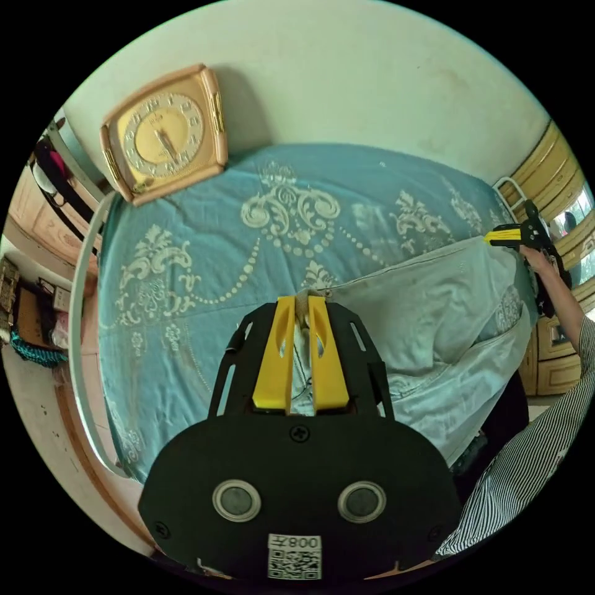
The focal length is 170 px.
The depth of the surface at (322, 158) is 43 cm.
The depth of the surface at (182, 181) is 37 cm.
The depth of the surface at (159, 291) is 32 cm.
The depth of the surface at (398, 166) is 46 cm.
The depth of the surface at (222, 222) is 36 cm.
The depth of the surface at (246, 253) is 35 cm.
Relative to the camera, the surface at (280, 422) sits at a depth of 5 cm.
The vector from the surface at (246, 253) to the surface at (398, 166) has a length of 64 cm.
